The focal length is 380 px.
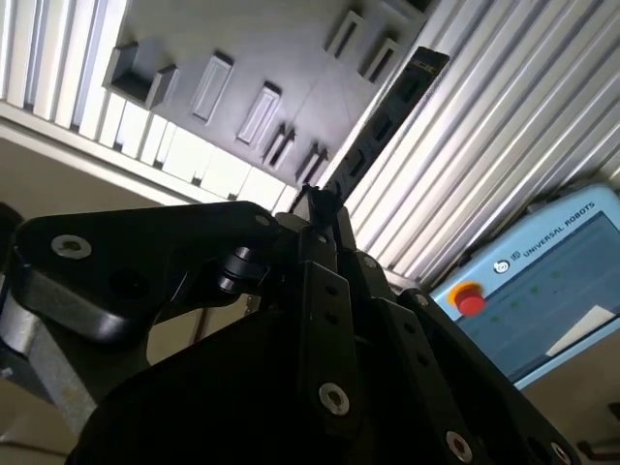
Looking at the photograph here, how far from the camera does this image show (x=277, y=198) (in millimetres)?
401

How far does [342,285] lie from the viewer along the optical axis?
0.10 metres

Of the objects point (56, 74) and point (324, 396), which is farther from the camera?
point (56, 74)

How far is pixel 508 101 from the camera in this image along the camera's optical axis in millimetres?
352

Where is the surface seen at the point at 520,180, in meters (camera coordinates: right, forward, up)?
(0.219, 0.394, 0.053)

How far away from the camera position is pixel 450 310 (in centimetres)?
42.9

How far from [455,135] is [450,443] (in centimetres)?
35.3

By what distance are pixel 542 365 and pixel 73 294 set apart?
57.2 centimetres

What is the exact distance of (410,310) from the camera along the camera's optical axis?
0.10m

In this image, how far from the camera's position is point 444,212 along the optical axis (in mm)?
412

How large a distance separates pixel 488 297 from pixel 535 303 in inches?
2.34

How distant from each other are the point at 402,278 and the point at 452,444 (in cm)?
40.6

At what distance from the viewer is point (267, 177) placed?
0.39 meters

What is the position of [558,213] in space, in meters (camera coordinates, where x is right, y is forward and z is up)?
(0.246, 0.374, 0.018)

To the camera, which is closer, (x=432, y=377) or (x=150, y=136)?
(x=432, y=377)

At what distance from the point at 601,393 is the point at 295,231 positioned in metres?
2.44

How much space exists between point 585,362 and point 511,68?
6.469ft

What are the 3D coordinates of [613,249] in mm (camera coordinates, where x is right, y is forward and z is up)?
(324, 402, -19)

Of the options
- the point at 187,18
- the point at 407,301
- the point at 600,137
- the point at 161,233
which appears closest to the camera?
the point at 161,233

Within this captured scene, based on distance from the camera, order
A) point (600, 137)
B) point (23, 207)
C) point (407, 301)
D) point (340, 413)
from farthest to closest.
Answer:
point (23, 207)
point (600, 137)
point (407, 301)
point (340, 413)

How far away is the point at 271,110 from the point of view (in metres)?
0.34

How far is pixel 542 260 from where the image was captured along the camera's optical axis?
0.40 m

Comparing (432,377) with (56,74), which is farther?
(56,74)
